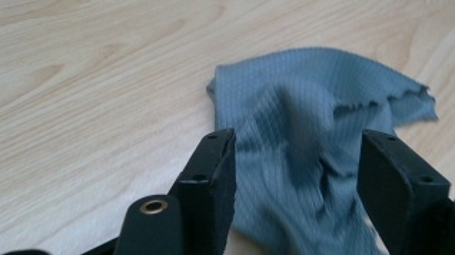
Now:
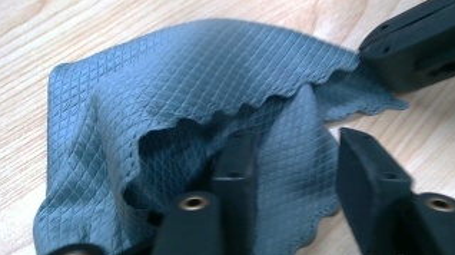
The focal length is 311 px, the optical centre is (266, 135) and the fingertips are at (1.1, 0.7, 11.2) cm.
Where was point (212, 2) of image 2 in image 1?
[304, 39]
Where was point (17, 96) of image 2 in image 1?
[174, 84]
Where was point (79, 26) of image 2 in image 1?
[211, 42]
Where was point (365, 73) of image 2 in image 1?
[421, 95]
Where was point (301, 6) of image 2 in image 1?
[365, 51]
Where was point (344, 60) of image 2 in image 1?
[411, 86]
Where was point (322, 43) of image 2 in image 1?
[397, 73]
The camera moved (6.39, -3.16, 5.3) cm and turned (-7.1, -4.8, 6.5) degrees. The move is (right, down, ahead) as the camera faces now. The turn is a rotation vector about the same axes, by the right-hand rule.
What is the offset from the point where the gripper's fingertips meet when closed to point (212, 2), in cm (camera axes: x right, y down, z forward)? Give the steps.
In image 1: (304, 39)
Lens distortion: small
Without the rotation = (304, 39) rotated by (7.1, 4.8, -6.5) degrees = (319, -12)
Shift in x = 319 − 212 = 107 px
Pixels from centre = 319 − 266 = 53 px
Depth = (focal length × move right − pixels from centre × move ahead) / shift = (311 × 6.39 − 53 × 5.3) / 107 = (1987.29 − 280.9) / 107 = 1706.39 / 107 = 15.9 cm
Right of the camera = (x − centre x) × depth / focal length = (212 − 266) × 15.9 / 311 = -2.8 cm
Down from the camera = (y − centre y) × depth / focal length = (2 − 135) × 15.9 / 311 = -6.8 cm
Offset = (right, down, depth) − fingertips = (-2.8, -6.8, 15.9) − (1.1, 0.7, 11.2) = (-3.9, -7.5, 4.7) cm
Is that point where the fingertips would close? no
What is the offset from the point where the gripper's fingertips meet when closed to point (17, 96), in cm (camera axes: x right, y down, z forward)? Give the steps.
In image 1: (174, 84)
Lens distortion: small
Without the rotation = (174, 84) rotated by (7.1, 4.8, -6.5) degrees = (192, 55)
Shift in x = 192 − 17 = 175 px
Pixels from centre = 192 − 266 = -74 px
Depth = (focal length × move right − pixels from centre × move ahead) / shift = (311 × 6.39 − (-74) × 5.3) / 175 = (1987.29 − (-392.2)) / 175 = 2379.49 / 175 = 13.6 cm
Right of the camera = (x − centre x) × depth / focal length = (17 − 266) × 13.6 / 311 = -10.9 cm
Down from the camera = (y − centre y) × depth / focal length = (96 − 135) × 13.6 / 311 = -1.7 cm
Offset = (right, down, depth) − fingertips = (-10.9, -1.7, 13.6) − (1.1, 0.7, 11.2) = (-12.0, -2.4, 2.4) cm
Is that point where the fingertips would close? no
